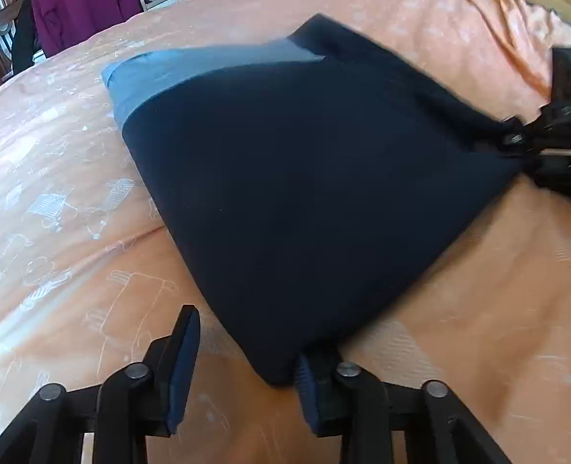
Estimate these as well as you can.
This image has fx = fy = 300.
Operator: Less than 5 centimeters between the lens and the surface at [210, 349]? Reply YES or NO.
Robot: NO
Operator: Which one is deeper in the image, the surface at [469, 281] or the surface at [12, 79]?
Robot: the surface at [12, 79]
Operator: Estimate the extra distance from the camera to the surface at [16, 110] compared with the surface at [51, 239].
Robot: around 19.5 centimeters
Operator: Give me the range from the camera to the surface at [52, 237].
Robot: around 15.8 centimeters
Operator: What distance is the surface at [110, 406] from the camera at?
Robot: around 5.4 centimeters
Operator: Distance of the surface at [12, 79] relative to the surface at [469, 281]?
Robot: around 128.1 centimeters
